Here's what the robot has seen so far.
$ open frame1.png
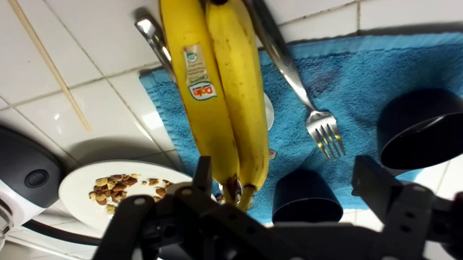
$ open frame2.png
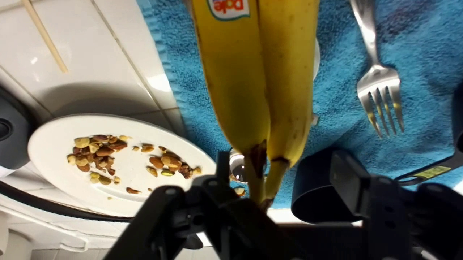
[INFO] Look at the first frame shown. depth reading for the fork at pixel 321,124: 27.3 cm
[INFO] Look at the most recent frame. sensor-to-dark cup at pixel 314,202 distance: 30.5 cm
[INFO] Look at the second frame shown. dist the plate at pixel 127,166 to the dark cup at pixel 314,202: 22.1 cm
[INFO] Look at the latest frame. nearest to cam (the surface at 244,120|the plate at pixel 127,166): The surface at 244,120
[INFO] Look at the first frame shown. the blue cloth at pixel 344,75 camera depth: 23.6 cm
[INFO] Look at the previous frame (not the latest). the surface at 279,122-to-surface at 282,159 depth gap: 4.3 cm
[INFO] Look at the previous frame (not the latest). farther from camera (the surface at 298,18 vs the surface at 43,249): The surface at 43,249
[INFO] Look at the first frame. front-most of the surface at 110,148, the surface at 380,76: The surface at 380,76
